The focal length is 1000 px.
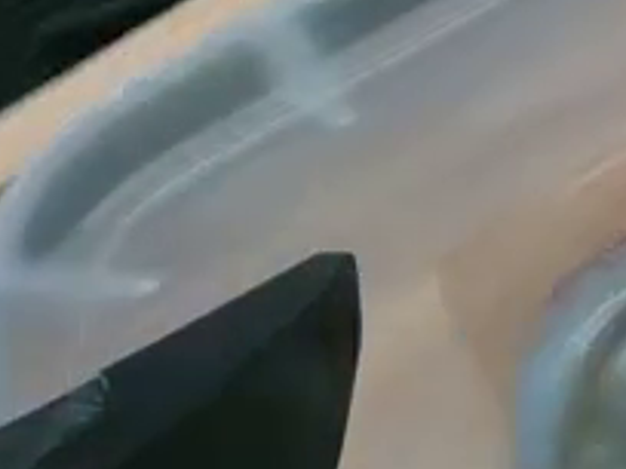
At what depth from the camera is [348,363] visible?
4.13 inches

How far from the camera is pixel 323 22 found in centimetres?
27.1

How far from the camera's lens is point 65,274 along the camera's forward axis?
0.968 feet

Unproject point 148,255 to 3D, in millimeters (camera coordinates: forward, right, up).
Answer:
(287, -41, -5)

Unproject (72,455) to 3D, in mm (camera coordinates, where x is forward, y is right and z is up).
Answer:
(71, -14, -14)

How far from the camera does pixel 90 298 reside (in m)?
0.292

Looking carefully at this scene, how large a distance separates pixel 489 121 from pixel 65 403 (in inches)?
7.63

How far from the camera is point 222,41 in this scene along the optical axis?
275 mm

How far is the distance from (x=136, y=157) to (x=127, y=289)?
1.39 inches

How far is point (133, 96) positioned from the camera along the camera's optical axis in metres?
0.285

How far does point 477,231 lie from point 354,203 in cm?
3.4

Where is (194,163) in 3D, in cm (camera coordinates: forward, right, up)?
(28.4, -3.0, 2.0)

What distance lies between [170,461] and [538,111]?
19.9cm

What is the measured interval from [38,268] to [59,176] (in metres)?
0.025

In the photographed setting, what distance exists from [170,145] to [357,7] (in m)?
0.063

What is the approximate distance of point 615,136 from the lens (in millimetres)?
247

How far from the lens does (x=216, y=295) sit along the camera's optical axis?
0.281 meters

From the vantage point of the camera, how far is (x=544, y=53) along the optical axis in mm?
253

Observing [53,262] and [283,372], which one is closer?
[283,372]

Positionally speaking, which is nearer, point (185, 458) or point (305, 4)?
point (185, 458)
